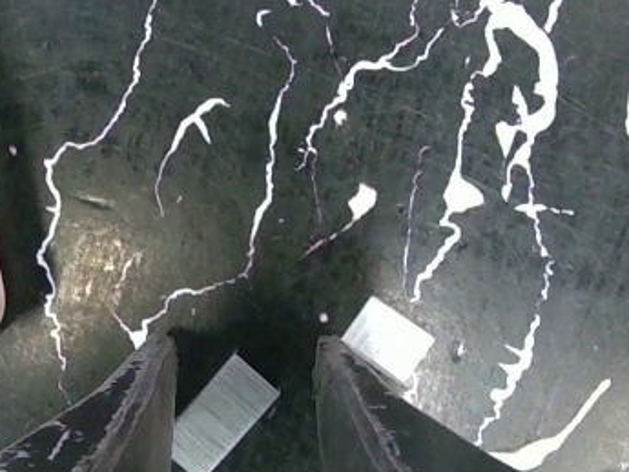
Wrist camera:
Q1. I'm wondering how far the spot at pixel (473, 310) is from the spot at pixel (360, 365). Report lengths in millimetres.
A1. I get 39 mm.

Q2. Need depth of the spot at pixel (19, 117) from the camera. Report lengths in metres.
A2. Estimated at 0.151 m.

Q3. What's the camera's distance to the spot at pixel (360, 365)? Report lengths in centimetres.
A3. 12.7 cm or so.

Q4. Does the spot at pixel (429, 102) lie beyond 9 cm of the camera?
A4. yep

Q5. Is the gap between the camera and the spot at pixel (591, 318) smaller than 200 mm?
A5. yep

